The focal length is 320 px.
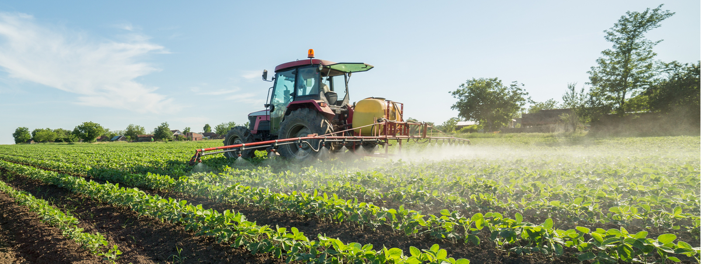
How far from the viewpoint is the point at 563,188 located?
376 cm

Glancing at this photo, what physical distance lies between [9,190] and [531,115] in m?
41.8

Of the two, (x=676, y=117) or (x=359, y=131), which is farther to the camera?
(x=676, y=117)

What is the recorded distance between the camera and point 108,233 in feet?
11.8

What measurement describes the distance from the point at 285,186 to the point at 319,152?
1913 millimetres

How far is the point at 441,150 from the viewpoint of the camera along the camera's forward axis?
29.2 feet

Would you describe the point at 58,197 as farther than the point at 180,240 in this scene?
Yes

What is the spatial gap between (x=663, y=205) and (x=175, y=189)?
6247mm

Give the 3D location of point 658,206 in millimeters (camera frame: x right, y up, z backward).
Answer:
(3133, -756, -3240)

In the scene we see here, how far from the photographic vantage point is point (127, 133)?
249 feet

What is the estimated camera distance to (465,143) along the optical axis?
1012 cm

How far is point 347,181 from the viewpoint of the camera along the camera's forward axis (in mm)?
4699

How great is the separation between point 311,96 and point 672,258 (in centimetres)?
653

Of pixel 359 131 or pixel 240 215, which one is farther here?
pixel 359 131

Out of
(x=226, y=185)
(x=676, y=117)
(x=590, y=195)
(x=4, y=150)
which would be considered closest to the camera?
(x=590, y=195)

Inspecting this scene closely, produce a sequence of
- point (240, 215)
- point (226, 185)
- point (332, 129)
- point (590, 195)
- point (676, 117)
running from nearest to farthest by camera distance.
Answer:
1. point (240, 215)
2. point (590, 195)
3. point (226, 185)
4. point (332, 129)
5. point (676, 117)

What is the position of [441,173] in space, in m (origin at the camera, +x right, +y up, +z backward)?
(1.56, -0.71, -5.46)

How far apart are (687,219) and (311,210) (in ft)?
11.4

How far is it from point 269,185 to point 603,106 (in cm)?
2720

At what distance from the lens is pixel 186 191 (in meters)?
5.02

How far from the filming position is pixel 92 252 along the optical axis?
2.96 metres

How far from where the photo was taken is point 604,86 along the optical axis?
77.9 feet

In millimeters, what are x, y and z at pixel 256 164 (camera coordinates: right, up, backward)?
(-2191, -764, -7434)
